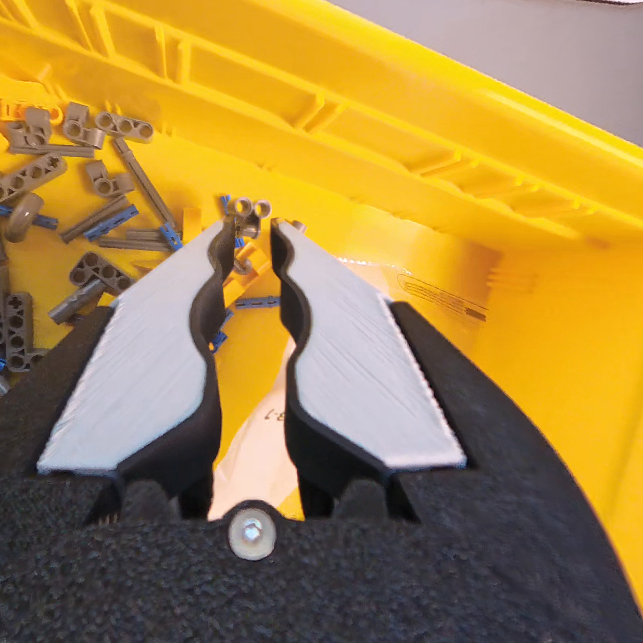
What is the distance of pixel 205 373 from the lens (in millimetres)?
77

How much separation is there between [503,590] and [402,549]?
0.036 ft

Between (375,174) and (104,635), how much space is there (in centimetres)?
15.1

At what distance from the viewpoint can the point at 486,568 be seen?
0.188 feet

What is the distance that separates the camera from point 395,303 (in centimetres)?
10.0

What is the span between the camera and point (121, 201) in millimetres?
159

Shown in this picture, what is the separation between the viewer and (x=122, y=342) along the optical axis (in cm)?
8.1

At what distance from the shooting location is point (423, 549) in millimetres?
57

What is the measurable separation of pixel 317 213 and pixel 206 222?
0.052 metres

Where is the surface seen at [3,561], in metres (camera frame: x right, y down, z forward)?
(-0.040, 0.030, 0.051)

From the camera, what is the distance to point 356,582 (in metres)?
0.053

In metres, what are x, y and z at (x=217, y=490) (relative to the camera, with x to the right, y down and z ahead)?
(-0.048, 0.072, 0.192)

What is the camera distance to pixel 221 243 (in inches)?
4.50

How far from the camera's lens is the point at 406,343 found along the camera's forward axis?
0.090 metres

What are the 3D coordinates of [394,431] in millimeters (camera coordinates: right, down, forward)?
(11, 17, 74)
